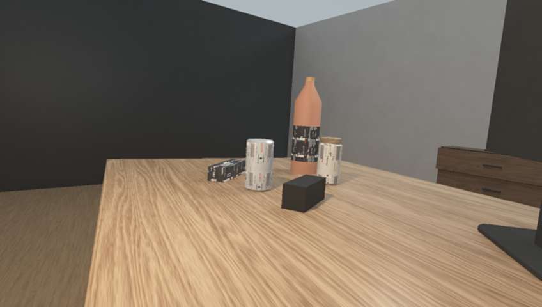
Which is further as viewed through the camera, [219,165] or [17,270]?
[17,270]

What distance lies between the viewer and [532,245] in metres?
0.480

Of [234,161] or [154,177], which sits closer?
[154,177]

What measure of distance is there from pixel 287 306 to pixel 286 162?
0.940 m

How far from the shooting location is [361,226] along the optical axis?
55.0cm

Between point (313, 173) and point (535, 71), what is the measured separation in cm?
60.7

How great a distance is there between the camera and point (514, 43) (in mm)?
641

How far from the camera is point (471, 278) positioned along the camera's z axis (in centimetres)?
38.4

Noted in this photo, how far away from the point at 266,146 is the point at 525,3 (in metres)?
0.592

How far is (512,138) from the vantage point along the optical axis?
0.618 meters

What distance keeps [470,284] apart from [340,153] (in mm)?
521

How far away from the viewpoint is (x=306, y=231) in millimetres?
509

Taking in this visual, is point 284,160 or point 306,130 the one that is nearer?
point 306,130

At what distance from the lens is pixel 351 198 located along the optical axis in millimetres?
738

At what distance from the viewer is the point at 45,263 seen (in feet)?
6.268

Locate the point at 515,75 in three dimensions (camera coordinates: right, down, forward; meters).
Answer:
(0.490, -0.156, 0.628)

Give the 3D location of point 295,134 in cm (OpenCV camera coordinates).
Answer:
(8.0, -6.1, 101.4)
